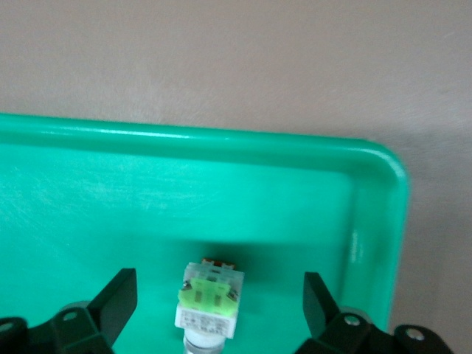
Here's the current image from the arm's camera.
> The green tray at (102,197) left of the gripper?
Yes
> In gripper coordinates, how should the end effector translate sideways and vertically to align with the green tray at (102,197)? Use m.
left 0.083, up 0.048
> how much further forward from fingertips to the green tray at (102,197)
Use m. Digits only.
0.034
